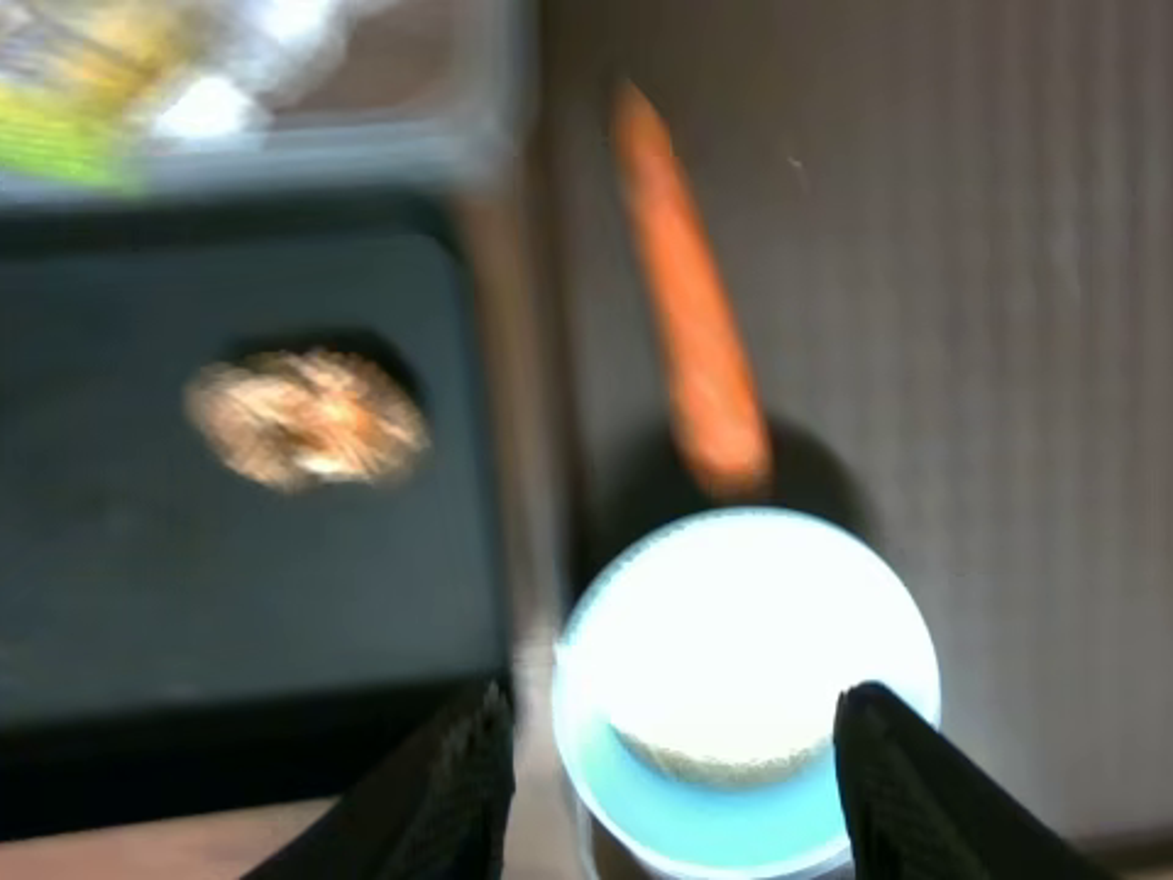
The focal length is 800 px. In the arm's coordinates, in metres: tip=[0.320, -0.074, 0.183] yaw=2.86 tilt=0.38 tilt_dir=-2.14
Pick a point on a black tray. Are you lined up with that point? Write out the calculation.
Black tray: at (184, 636)
Going straight down, the gripper lands at: (611, 488)
Offset right in the image ≈ -0.147 m
Offset up in the image ≈ -0.052 m
Image right, in the arm's axes = (cos(yaw), sin(yaw)) = (cos(2.86), sin(2.86)) = (-0.961, 0.278)
Image up, in the arm's axes = (-sin(yaw), cos(yaw)) = (-0.278, -0.961)
Move = offset right · image right + offset up · image up = -0.147 · (-0.961, 0.278) + (-0.052) · (-0.278, -0.961) = (0.156, 0.009) m
Goal = tip + move = (0.320, -0.074) + (0.156, 0.009) = (0.476, -0.065) m
Distance to move = √(0.156² + 0.009²) = 0.156 m
Lined up (within 0.02 m)? 0.156 ≥ 0.02, so no
